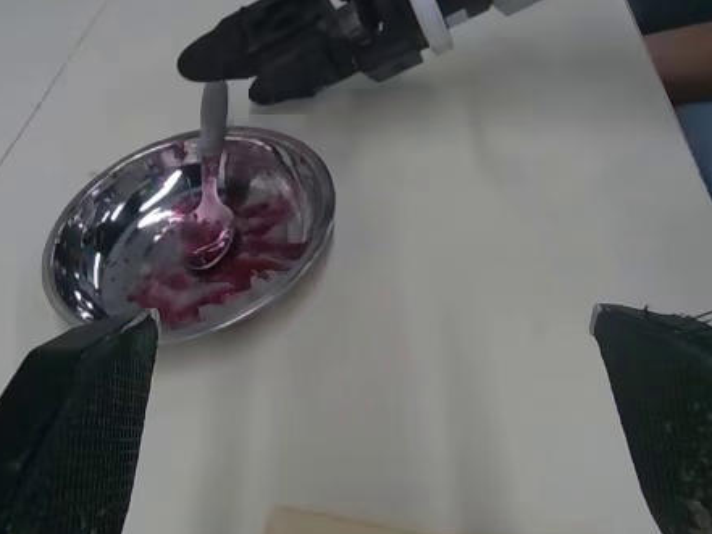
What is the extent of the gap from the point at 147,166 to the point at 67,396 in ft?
0.911

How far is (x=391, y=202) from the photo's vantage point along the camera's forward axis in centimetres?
31.3

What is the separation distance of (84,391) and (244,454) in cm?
17.5

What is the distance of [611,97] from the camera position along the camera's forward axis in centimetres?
34.2

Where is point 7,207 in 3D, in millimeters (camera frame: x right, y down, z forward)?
(-205, -35, 366)

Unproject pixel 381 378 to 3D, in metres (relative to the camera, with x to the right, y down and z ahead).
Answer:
(0.010, 0.043, 0.249)

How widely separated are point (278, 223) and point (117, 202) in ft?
0.276

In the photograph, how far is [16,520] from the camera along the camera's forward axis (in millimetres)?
56

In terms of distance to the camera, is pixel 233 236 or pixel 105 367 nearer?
pixel 105 367

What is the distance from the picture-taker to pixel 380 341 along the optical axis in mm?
261

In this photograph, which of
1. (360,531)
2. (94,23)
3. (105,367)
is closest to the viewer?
(105,367)

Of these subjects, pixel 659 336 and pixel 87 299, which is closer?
pixel 659 336

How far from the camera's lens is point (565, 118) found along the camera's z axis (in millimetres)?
336

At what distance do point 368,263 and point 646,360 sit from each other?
205 millimetres

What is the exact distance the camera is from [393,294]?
27.6cm

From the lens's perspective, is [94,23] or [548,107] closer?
[548,107]

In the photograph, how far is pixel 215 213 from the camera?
316 mm

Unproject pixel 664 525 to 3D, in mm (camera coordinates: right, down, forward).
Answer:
(40, 34, 85)

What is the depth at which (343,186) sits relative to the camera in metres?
0.326

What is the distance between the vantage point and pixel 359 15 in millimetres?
297

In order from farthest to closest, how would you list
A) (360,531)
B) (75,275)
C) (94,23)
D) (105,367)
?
(94,23), (75,275), (360,531), (105,367)
